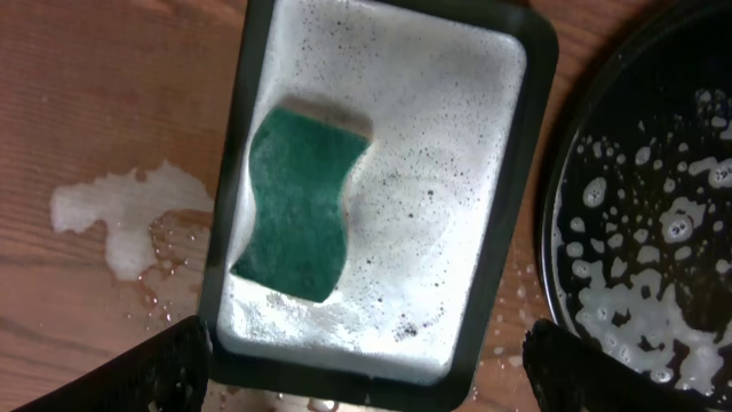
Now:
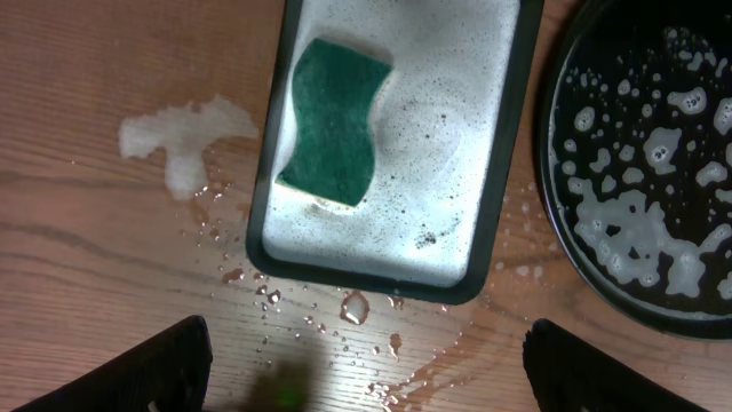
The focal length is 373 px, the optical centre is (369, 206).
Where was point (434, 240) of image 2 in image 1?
[414, 332]
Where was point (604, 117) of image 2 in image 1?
[619, 192]
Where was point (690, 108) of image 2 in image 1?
[719, 180]
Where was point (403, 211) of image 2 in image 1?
[380, 299]
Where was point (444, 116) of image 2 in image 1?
[431, 192]
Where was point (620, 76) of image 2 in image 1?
[639, 144]
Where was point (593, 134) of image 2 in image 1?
[604, 212]
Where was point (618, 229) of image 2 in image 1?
[627, 317]
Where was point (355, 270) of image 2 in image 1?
[323, 364]
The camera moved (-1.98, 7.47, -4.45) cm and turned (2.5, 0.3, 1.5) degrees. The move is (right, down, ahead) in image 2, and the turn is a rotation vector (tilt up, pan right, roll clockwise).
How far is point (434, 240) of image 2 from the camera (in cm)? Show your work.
In image 1: (414, 332)
Lens distortion: small
Corrected for the turn = (414, 332) rotated by (-2.5, -0.3, -1.5) degrees = (416, 349)
Disparity in y = 349 - 240 = 109 px
Pixels from centre = 349 - 206 = 143 px
Depth = (focal length * move down - pixels from centre * move ahead) / disparity = (373 * 7.47 - 143 * (-4.45)) / 109 = (2786.31 - (-636.35)) / 109 = 3422.66 / 109 = 31.4 cm
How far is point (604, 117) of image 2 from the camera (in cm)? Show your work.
In image 1: (619, 192)
Lens distortion: small
Corrected for the turn = (619, 192) rotated by (-2.5, -0.3, -1.5) degrees = (616, 202)
Disparity in y = 202 - 117 = 85 px
Pixels from centre = 202 - 206 = -4 px
Depth = (focal length * move down - pixels from centre * move ahead) / disparity = (373 * 7.47 - (-4) * (-4.45)) / 85 = (2786.31 - 17.8) / 85 = 2768.51 / 85 = 32.6 cm
